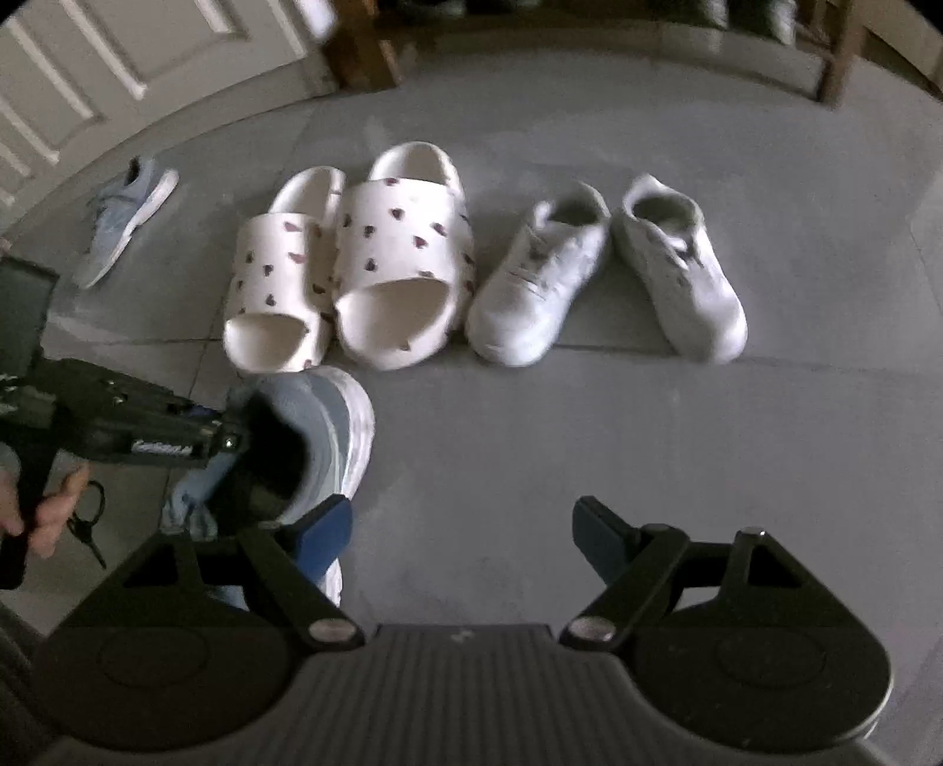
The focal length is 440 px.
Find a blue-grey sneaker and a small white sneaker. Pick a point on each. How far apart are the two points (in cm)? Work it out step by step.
Blue-grey sneaker: pixel (125, 203), depth ≈ 48.1 cm
Small white sneaker: pixel (518, 312), depth ≈ 29.9 cm
Offset in the image plane ≈ 60.7 cm
Depth offset = 48.1 − 29.9 = 18.2 cm
Distance = √(offset in the image plane² + depth offset²) = √(60.7² + 18.2²) = 63.4 cm
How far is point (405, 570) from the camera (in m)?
0.29
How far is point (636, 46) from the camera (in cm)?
45.2
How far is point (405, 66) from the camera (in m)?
0.53
